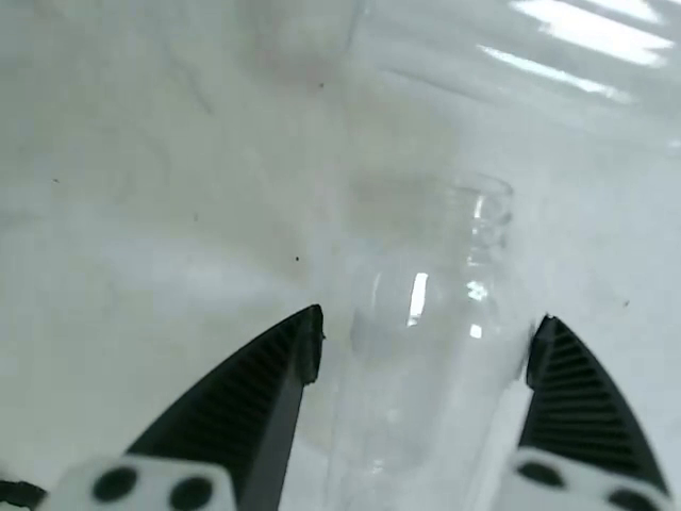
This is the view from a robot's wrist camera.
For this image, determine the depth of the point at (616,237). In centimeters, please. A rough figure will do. 14 cm
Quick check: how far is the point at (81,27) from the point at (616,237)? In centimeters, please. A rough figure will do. 15 cm
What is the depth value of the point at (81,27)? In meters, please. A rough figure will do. 0.12 m
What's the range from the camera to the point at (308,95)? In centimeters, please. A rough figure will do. 12 cm
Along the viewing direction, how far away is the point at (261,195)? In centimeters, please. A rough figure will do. 13 cm
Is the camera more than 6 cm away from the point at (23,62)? Yes
